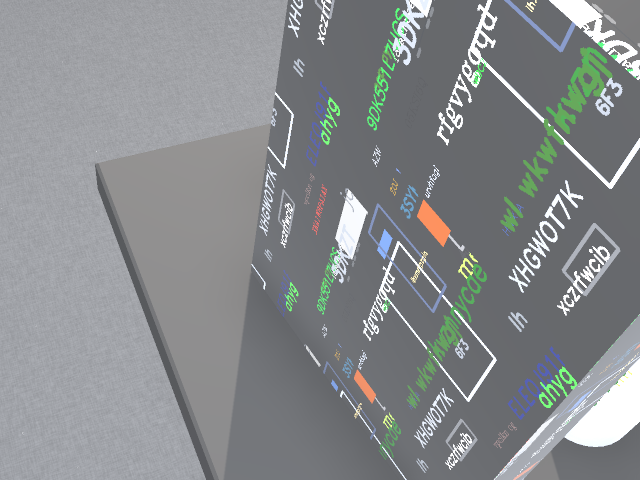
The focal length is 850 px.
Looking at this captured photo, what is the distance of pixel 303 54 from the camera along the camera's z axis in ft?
1.165

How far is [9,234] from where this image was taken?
4.247ft

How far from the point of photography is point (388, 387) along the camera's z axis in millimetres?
415

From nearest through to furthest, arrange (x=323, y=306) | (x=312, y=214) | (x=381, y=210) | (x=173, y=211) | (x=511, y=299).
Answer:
1. (x=511, y=299)
2. (x=381, y=210)
3. (x=312, y=214)
4. (x=323, y=306)
5. (x=173, y=211)

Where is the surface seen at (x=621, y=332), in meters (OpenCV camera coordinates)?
(0.093, 0.028, 0.260)

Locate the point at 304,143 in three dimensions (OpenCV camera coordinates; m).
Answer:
(-0.007, -0.044, 0.387)

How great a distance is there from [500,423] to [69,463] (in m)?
0.890

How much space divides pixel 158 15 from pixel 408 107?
4.644 ft

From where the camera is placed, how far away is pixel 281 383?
47.3 cm

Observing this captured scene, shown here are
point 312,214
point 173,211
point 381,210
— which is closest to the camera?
point 381,210

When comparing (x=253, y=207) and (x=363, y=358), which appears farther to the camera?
(x=253, y=207)

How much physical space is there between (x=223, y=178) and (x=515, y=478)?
0.855 ft

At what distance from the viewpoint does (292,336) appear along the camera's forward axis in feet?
1.612

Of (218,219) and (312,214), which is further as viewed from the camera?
(218,219)

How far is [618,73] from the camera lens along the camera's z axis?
0.222m

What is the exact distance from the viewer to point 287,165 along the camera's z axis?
1.348ft

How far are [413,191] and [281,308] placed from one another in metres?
0.187

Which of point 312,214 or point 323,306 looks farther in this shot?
point 323,306

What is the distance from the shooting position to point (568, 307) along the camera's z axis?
276 mm

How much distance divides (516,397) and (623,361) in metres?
0.042

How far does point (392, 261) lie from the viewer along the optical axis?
36.2cm

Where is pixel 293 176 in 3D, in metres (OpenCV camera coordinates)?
(-0.013, -0.031, 0.410)

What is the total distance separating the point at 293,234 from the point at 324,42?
0.416 ft
